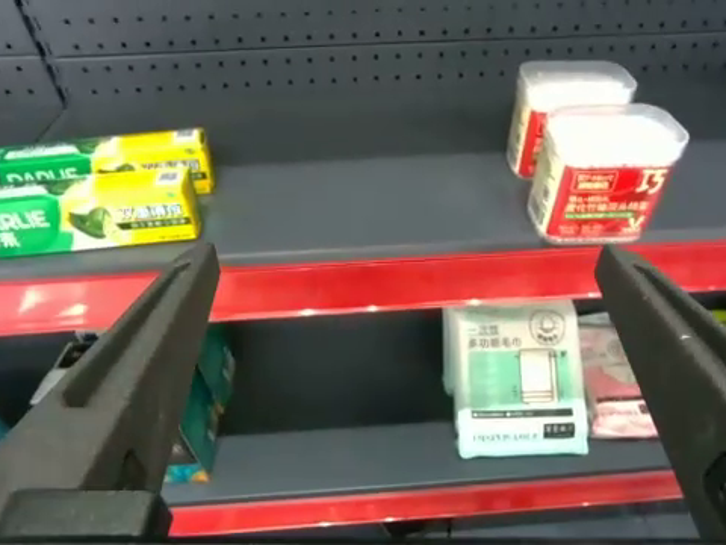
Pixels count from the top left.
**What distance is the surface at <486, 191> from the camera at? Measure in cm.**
41.5

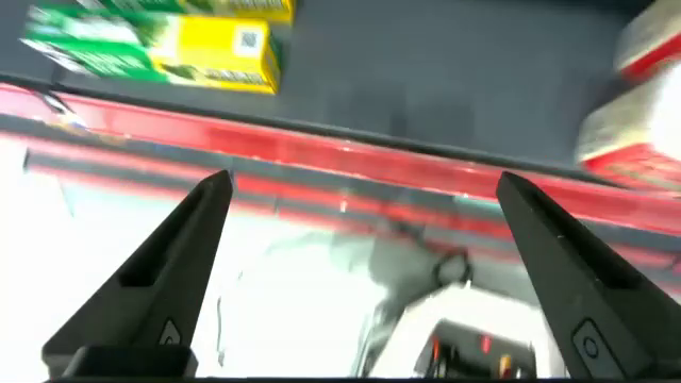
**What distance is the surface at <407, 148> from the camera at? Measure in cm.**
28.4

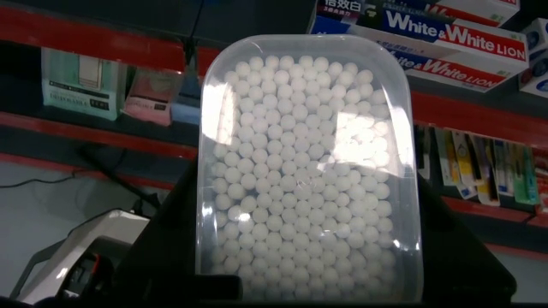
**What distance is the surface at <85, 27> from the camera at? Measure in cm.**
31.0

